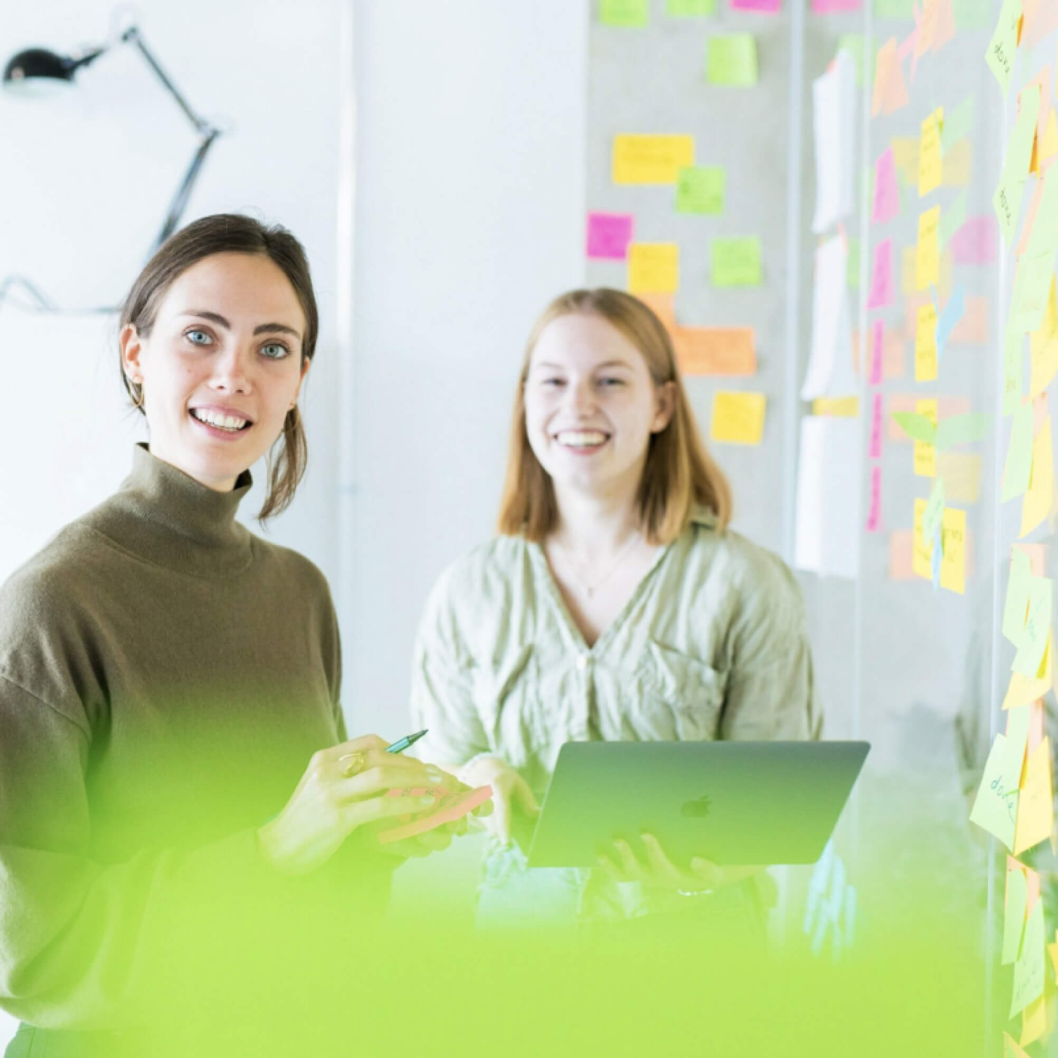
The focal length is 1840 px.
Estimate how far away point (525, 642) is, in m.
1.786
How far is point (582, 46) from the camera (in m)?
2.448
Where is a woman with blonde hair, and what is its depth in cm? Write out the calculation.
Position in the image: (607, 612)
Edges: (592, 918), (618, 294)
Size in the image = sqrt((618 - 592)^2 + (918 - 294)^2) = 625 px
Physical size ≈ 60.9 cm
Depth = focal length * physical size / size in the image = 1840 * 60.9 / 625 = 179.3 cm
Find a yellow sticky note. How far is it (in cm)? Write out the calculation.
Position in the image: (953, 550)
Edges: (953, 507), (953, 591)
Size in the image = 591 - 507 = 84 px
Physical size ≈ 7.7 cm
Depth = focal length * physical size / size in the image = 1840 * 7.7 / 84 = 168.7 cm
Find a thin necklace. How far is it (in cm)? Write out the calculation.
Position in the image: (605, 576)
Edges: (573, 574), (641, 538)
Size in the image = sqrt((641 - 573)^2 + (574 - 538)^2) = 77 px
Physical size ≈ 7.7 cm
Depth = focal length * physical size / size in the image = 1840 * 7.7 / 77 = 184.0 cm
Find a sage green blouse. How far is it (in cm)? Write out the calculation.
Position in the image: (634, 668)
Edges: (415, 671), (805, 639)
Size in the image = sqrt((805 - 415)^2 + (671 - 639)^2) = 391 px
Physical size ≈ 37.7 cm
Depth = focal length * physical size / size in the image = 1840 * 37.7 / 391 = 177.4 cm
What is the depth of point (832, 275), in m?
2.378
